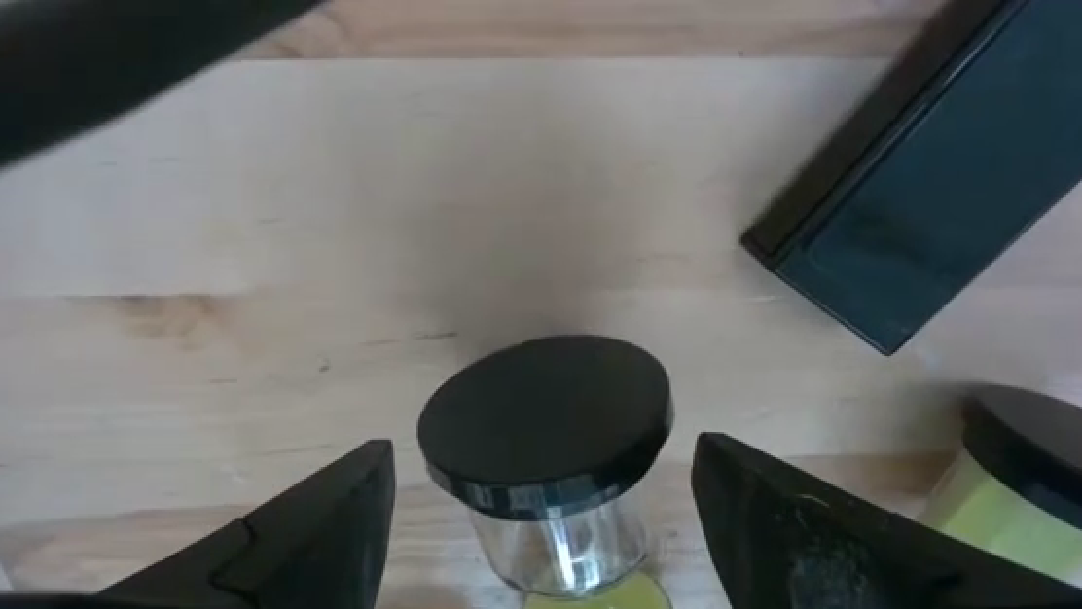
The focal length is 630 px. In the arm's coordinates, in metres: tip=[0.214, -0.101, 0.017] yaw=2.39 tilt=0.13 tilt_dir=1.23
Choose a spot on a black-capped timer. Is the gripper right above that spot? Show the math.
Black-capped timer: at (547, 485)
Spot straight below the gripper: (552, 466)
Offset right in the image ≈ -0.003 m
Offset up in the image ≈ 0.008 m (as if seen from straight overhead; perspective puts the point's pixel below the landing spot)
Image right, in the arm's axes = (cos(yaw), sin(yaw)) = (cos(2.39), sin(2.39)) = (-0.731, 0.683)
Image up, in the arm's axes = (-sin(yaw), cos(yaw)) = (-0.683, -0.731)
Move = offset right * image right + offset up * image up = -0.003 * (-0.731, 0.683) + 0.008 * (-0.683, -0.731) = (-0.003, -0.008) m
Goal = tip + move = (0.214, -0.101) + (-0.003, -0.008) = (0.211, -0.109) m
Distance to move = sqrt((-0.003)^2 + (-0.008)^2) = 0.009 m
Lined up (within 0.02 m)? 0.009 < 0.02, so yes
